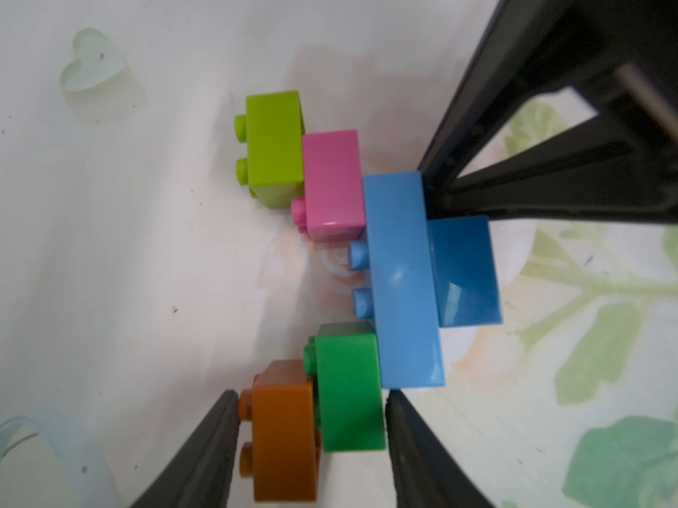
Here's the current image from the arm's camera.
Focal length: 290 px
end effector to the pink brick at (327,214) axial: 34 mm
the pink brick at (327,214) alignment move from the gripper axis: 5 mm to the right / 51 mm up
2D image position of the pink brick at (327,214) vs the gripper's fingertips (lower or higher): higher
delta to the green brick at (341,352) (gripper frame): 9 mm to the right / 17 mm up / 7 mm forward
